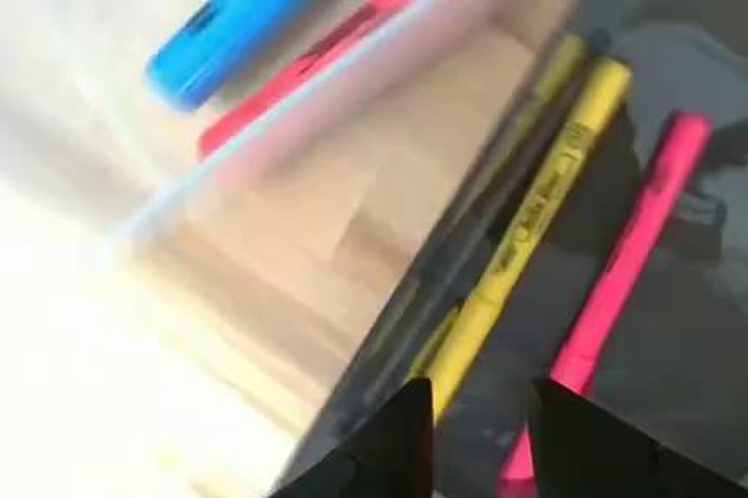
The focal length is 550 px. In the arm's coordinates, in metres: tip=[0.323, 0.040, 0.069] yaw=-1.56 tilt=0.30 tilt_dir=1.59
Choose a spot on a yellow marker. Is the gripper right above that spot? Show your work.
Yellow marker: pixel (597, 104)
Going straight down, the gripper lands at: (536, 290)
Gap right in the picture ≈ 0.015 m
Gap up in the picture ≈ 0.057 m
Picture right, in the arm's axes = (cos(yaw), sin(yaw)) = (cos(-1.56), sin(-1.56)) = (0.011, -1.000)
Picture up, in the arm's axes = (-sin(yaw), cos(yaw)) = (1.000, 0.011)
Move = gap right × picture right + gap up × picture up = 0.015 × (0.011, -1.000) + 0.057 × (1.000, 0.011) = (0.057, -0.014) m
New position = tip + move = (0.323, 0.040) + (0.057, -0.014) = (0.380, 0.026) m
Length of the move = √(0.057² + (-0.014)²) = 0.059 m
Lined up (within 0.02 m)? 0.059 ≥ 0.02, so no
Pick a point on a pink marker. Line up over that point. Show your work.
Pink marker: pixel (689, 135)
Going straight down, the gripper lands at: (536, 290)
Gap right in the picture ≈ 0.040 m
Gap up in the picture ≈ 0.049 m
Picture right, in the arm's axes = (cos(yaw), sin(yaw)) = (cos(-1.56), sin(-1.56)) = (0.011, -1.000)
Picture up, in the arm's axes = (-sin(yaw), cos(yaw)) = (1.000, 0.011)
Move = gap right × picture right + gap up × picture up = 0.040 × (0.011, -1.000) + 0.049 × (1.000, 0.011) = (0.049, -0.039) m
New position = tip + move = (0.323, 0.040) + (0.049, -0.039) = (0.372, 0.001) m
Length of the move = √(0.049² + (-0.039)²) = 0.063 m
Lined up before moving (within 0.02 m)? 0.063 ≥ 0.02, so no
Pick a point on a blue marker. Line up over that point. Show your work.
Blue marker: pixel (216, 43)
Going straight down, the gripper lands at: (536, 290)
Gap right in the picture ≈ -0.089 m
Gap up in the picture ≈ 0.074 m
Picture right, in the arm's axes = (cos(yaw), sin(yaw)) = (cos(-1.56), sin(-1.56)) = (0.011, -1.000)
Picture up, in the arm's axes = (-sin(yaw), cos(yaw)) = (1.000, 0.011)
Move = gap right × picture right + gap up × picture up = -0.089 × (0.011, -1.000) + 0.074 × (1.000, 0.011) = (0.073, 0.090) m
New position = tip + move = (0.323, 0.040) + (0.073, 0.090) = (0.396, 0.130) m
Length of the move = √(0.073² + 0.090²) = 0.116 m
Lined up before moving (within 0.02 m)? 0.116 ≥ 0.02, so no
